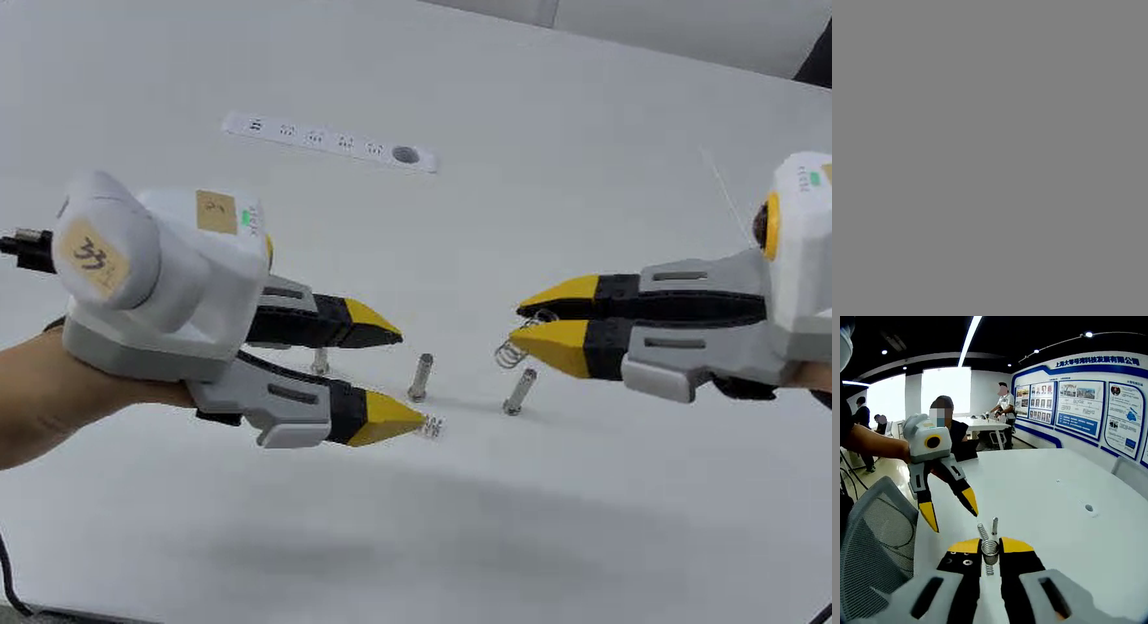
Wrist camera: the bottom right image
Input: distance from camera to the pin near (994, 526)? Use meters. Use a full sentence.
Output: The pin near (994, 526) appears at a camera distance of 0.320 m.
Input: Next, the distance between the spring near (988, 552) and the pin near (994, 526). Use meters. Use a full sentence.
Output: The real-world distance between the spring near (988, 552) and the pin near (994, 526) is approximately 0.232 m.
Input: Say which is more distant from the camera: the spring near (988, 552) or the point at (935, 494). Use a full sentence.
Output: Of the spring near (988, 552) and the point at (935, 494), the one sitting further away is the point at (935, 494).
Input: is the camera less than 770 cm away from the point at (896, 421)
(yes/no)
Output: yes
